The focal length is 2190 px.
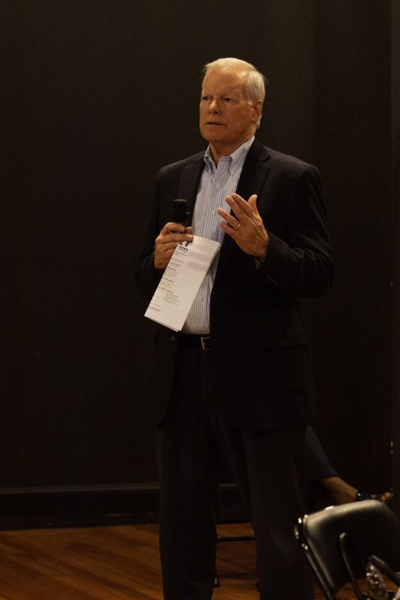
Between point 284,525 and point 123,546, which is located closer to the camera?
point 284,525

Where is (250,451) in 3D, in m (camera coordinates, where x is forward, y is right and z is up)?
(6.42, 0.15, -0.45)

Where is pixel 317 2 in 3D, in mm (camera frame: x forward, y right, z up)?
(10419, 561, 1419)

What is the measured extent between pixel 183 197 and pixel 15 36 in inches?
201

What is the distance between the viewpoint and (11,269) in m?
11.7

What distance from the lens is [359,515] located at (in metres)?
4.98

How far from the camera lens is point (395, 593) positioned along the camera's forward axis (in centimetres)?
462

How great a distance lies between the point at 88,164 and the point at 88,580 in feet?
9.95

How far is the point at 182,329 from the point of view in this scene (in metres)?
6.52

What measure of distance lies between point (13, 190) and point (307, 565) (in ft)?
18.0

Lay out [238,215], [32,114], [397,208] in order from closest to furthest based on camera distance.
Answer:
1. [238,215]
2. [397,208]
3. [32,114]

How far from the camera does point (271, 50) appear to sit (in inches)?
471

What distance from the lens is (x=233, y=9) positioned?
11893 millimetres

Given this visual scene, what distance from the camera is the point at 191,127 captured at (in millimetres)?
11918

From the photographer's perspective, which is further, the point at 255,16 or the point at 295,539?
the point at 255,16

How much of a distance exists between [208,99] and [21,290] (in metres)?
5.27

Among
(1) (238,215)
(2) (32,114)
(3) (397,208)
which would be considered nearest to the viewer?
(1) (238,215)

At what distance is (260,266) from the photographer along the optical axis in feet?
20.4

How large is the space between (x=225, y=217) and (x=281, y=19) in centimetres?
602

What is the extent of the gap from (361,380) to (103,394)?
7.52ft

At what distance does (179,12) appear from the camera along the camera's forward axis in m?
11.8

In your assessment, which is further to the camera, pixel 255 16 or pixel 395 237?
pixel 255 16

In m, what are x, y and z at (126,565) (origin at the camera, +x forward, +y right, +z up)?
(9.96, -0.33, -1.21)
